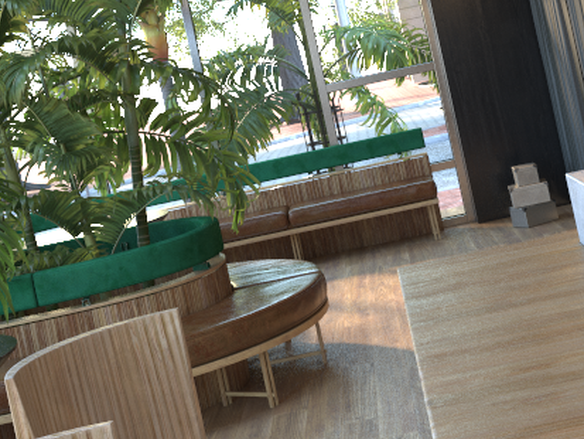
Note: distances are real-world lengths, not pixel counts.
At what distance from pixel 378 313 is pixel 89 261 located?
2144 millimetres

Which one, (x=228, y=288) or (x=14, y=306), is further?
(x=228, y=288)

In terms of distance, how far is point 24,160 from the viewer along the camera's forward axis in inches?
413

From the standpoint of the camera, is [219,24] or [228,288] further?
[219,24]

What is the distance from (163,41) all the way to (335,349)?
4.16 m

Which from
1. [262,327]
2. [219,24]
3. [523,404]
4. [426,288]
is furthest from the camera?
[219,24]

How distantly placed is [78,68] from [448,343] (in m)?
4.86

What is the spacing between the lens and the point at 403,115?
33.7 feet

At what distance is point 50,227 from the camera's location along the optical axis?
1019 centimetres

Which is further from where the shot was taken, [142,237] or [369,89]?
[369,89]

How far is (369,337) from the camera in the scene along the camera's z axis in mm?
7071

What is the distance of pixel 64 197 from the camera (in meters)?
6.55

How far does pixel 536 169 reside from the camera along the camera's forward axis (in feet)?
30.9

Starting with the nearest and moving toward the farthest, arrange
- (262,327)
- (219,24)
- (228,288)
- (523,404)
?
(523,404) → (262,327) → (228,288) → (219,24)

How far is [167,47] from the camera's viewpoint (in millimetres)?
10305

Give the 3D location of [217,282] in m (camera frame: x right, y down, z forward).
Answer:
(-0.38, 0.31, 6.50)

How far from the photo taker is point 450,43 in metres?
9.96

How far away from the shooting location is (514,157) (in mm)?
10059

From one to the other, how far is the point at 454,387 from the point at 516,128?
8.37 m

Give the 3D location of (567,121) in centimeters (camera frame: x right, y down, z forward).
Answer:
(203, -72, 920)

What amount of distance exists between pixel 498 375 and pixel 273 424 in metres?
4.03

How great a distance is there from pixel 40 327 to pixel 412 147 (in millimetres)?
4655

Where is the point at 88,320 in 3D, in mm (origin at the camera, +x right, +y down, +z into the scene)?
(-973, 474, 6160)
